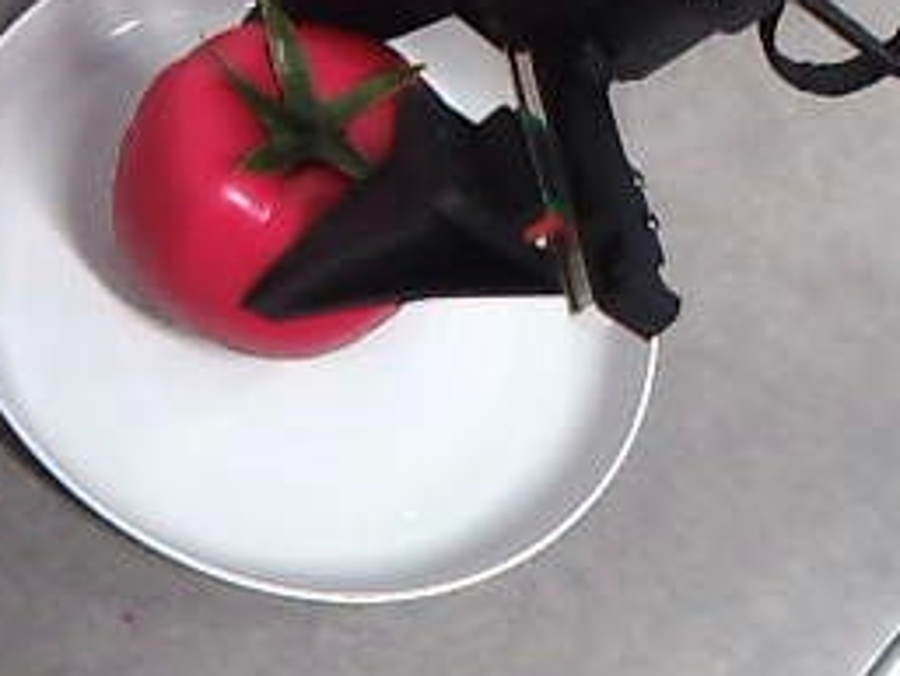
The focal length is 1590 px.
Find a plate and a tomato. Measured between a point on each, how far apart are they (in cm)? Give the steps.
Plate: pixel (383, 471), depth ~ 41.1 cm
Tomato: pixel (250, 138), depth ~ 36.1 cm
Offset across the image ~ 8.0 cm
Depth offset = 41.1 - 36.1 = 5.0 cm
Distance = sqrt(offset across the image**2 + depth offset**2) = sqrt(8.0**2 + 5.0**2) = 9.4 cm
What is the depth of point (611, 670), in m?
0.425
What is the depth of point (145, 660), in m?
0.370
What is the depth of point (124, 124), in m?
0.411
